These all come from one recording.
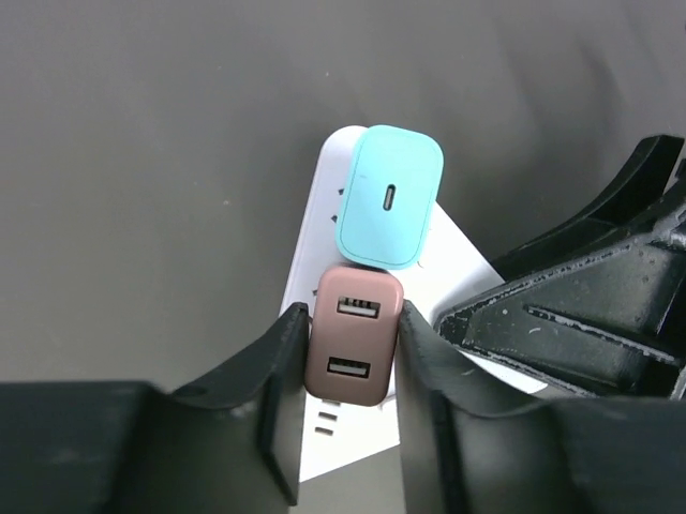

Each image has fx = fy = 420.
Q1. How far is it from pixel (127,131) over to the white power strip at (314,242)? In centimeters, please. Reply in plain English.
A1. The distance is about 9.8 centimetres.

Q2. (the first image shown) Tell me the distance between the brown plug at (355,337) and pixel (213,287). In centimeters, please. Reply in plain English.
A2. Close to 9.5 centimetres.

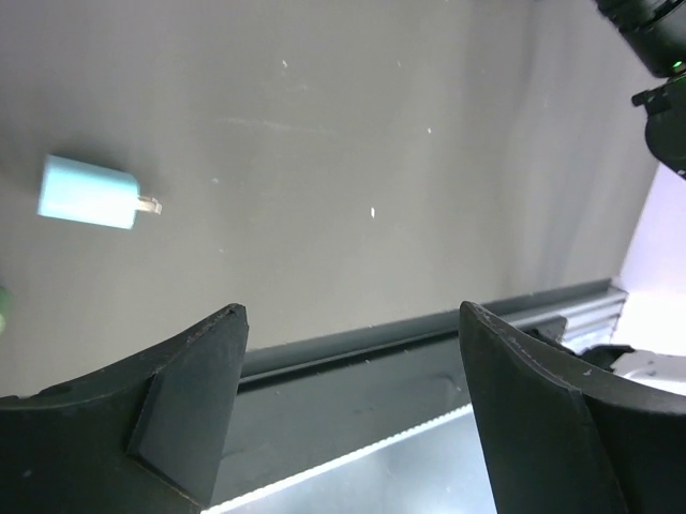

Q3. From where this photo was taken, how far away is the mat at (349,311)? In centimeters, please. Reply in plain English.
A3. I'd say 40.1 centimetres.

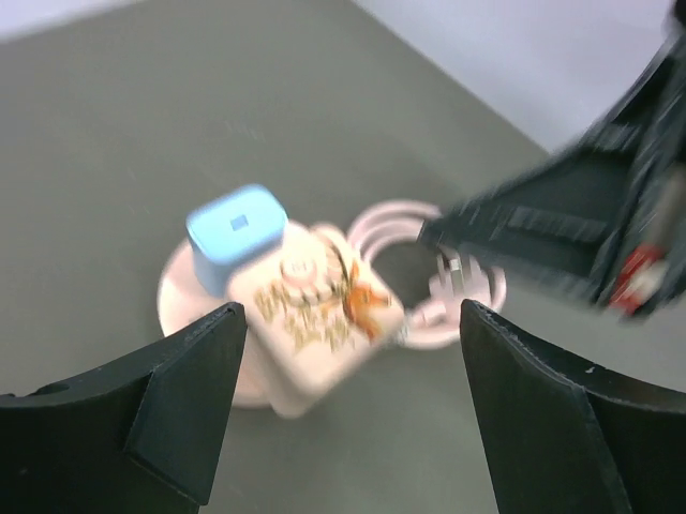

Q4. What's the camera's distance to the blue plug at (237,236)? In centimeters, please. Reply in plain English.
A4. I'd estimate 18.5 centimetres.

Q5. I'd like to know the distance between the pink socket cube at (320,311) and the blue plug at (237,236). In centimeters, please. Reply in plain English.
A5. The distance is about 5.6 centimetres.

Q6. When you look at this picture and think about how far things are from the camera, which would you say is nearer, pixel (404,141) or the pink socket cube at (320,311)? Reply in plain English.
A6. The pink socket cube at (320,311) is closer to the camera.

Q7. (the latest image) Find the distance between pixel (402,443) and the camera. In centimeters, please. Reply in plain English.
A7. It's about 23.0 centimetres away.

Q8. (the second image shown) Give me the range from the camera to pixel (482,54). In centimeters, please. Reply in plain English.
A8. I'd say 38.0 centimetres.

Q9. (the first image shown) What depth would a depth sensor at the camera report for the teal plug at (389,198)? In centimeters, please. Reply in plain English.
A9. About 12.4 centimetres from the camera.

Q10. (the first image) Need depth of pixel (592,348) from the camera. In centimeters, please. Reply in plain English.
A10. Maybe 14.8 centimetres.

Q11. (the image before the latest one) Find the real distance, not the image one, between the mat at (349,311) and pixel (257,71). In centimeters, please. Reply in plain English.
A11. I'd say 22.2 centimetres.

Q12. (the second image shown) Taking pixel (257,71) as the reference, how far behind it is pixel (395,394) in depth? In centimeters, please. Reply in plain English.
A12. It's 20.3 centimetres farther away.

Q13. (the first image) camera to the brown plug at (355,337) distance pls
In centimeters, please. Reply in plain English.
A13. Looks like 12.0 centimetres.

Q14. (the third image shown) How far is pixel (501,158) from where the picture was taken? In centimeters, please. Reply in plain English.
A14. About 36.4 centimetres from the camera.

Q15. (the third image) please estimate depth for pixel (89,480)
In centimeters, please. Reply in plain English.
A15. I'd estimate 6.4 centimetres.

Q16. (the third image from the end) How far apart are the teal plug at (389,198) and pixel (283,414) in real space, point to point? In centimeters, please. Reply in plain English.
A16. That's roughly 6.7 centimetres.

